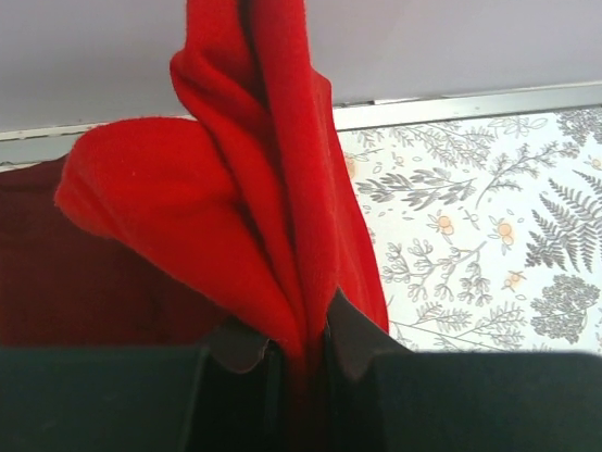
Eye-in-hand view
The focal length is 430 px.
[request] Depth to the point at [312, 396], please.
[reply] 3.5 inches
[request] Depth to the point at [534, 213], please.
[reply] 15.2 inches
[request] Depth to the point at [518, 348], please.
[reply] 14.1 inches
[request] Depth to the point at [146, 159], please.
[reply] 3.6 inches
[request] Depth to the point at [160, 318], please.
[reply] 12.4 inches
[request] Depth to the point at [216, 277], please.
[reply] 3.5 inches
